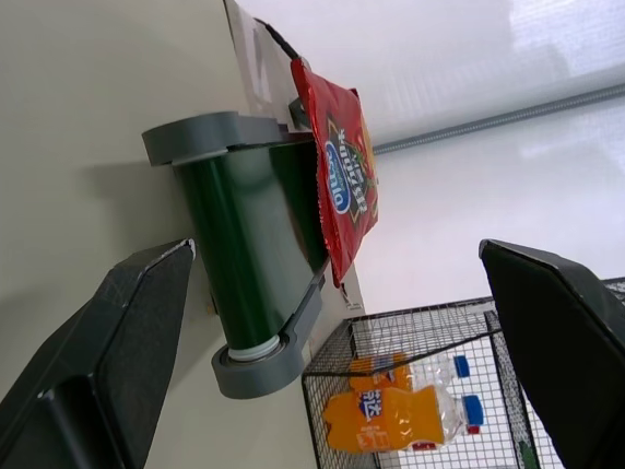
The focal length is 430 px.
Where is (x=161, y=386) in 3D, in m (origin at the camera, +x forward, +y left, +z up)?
(0.081, 0.029, -0.029)

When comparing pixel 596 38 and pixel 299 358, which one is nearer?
pixel 299 358

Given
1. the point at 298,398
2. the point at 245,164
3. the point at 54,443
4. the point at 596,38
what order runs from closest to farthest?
the point at 54,443
the point at 245,164
the point at 298,398
the point at 596,38

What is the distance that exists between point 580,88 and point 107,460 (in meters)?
0.996

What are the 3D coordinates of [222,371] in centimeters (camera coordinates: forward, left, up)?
(16.6, 3.5, -5.3)

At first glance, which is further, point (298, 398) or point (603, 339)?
point (298, 398)

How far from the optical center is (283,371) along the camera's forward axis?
170 mm

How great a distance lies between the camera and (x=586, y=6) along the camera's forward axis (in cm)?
80.4

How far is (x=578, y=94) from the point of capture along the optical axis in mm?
836

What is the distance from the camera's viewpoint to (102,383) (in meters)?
0.060

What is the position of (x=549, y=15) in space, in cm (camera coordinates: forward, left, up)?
(81.3, -44.7, 41.4)

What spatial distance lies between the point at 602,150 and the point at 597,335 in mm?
978

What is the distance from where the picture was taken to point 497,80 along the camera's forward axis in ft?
2.779

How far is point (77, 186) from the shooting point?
0.594 feet

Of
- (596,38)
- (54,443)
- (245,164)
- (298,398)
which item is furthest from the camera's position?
(596,38)

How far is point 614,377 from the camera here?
0.063 metres

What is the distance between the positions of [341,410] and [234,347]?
0.985 ft

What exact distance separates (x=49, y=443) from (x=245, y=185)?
0.124 m

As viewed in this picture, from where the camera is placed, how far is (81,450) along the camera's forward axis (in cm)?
6.2

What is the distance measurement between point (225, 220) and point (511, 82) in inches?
33.67

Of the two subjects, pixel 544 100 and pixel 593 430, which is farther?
pixel 544 100

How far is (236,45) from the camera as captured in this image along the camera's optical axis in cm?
40.5
